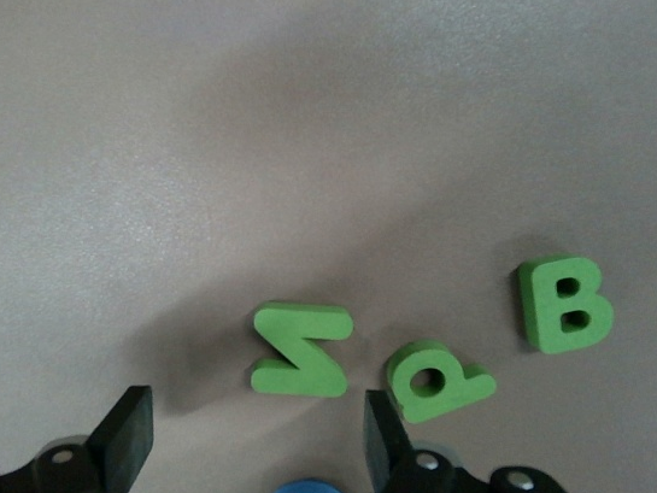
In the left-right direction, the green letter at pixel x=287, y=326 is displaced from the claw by 1 centimeter right.
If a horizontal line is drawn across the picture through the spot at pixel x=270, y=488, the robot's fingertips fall above it.
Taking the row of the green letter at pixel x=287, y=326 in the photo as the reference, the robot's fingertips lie below it.
